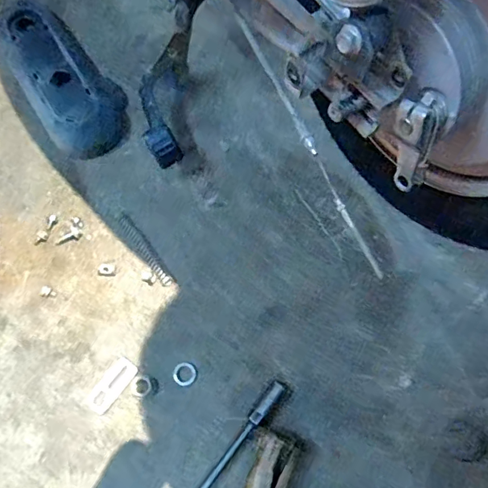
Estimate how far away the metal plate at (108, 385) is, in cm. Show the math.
Edge pixels: (131, 361), (91, 410)
Actual span ≈ 6.9 cm
Apparent span = √((131 − 91)² + (410 − 361)²) = 63 px
Focal length ≈ 450 px
Depth = focal length × actual span ÷ apparent span = 450 × 6.9 ÷ 63 = 49.3 cm
